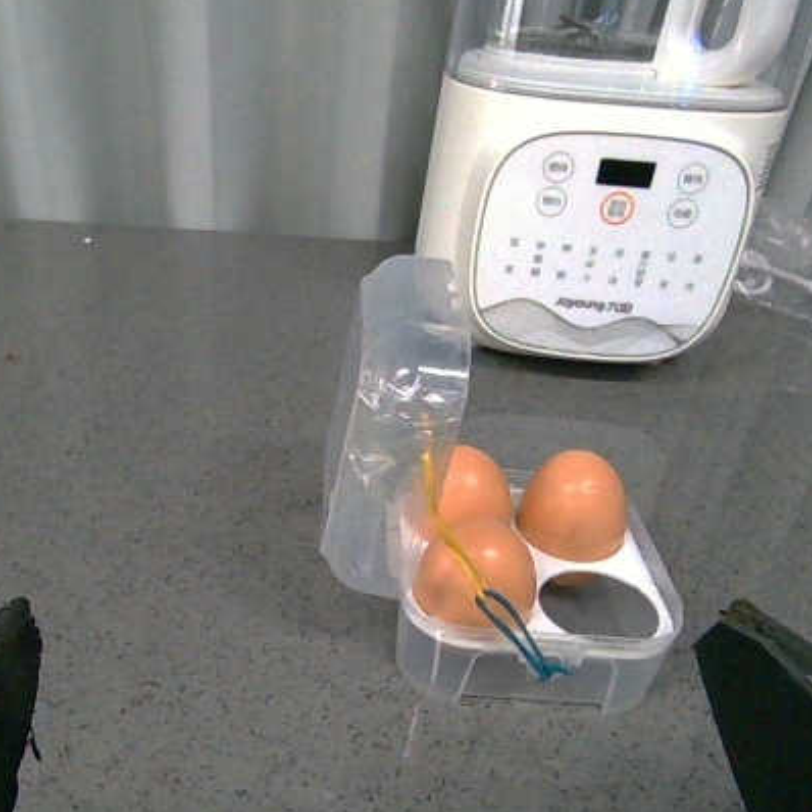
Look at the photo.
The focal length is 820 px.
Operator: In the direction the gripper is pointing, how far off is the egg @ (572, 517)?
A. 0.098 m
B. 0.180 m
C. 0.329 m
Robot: B. 0.180 m
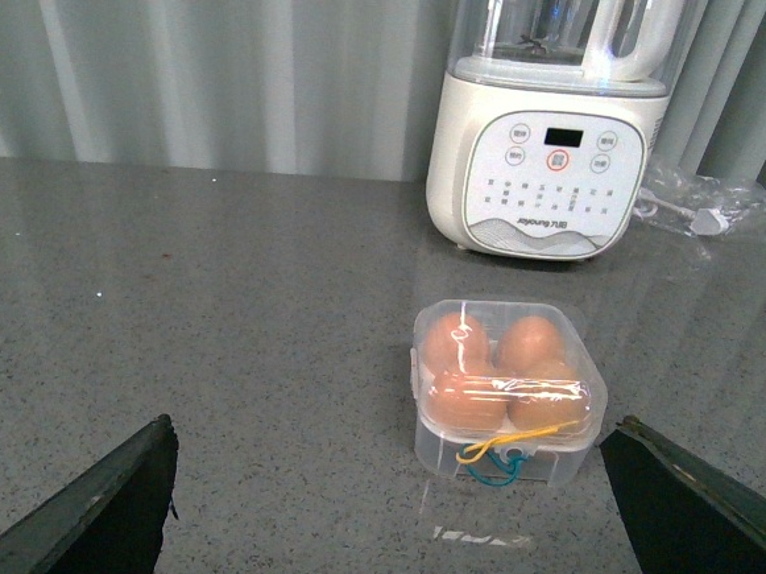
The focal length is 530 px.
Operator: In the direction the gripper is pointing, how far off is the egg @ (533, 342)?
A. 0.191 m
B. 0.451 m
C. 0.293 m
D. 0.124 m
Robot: A. 0.191 m
